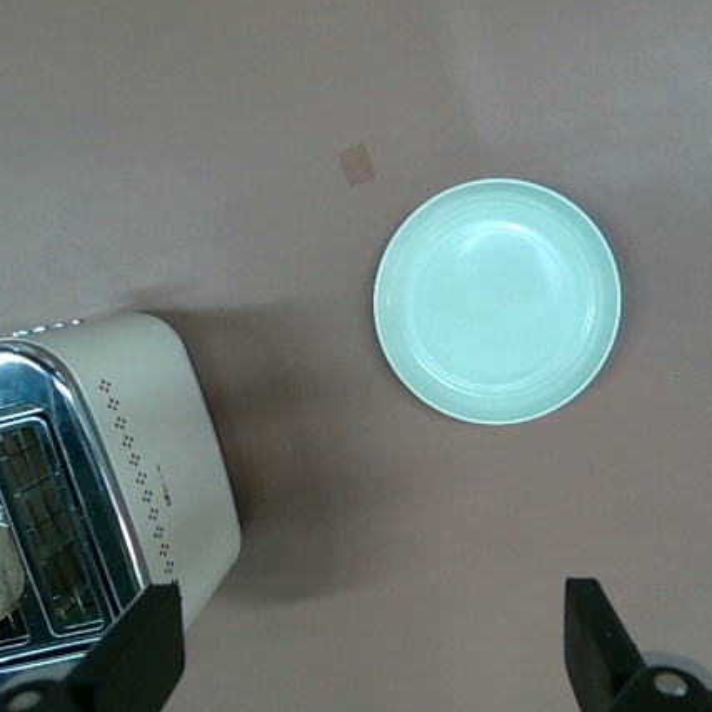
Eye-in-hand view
From the camera's view, which side of the toaster at x=64, y=494, right or left, is farther from the gripper?
Answer:
left
Would at least one of these be false in the camera view: 'the toaster at x=64, y=494 is left of the gripper', 'the gripper is right of the toaster at x=64, y=494'?
Answer:
no
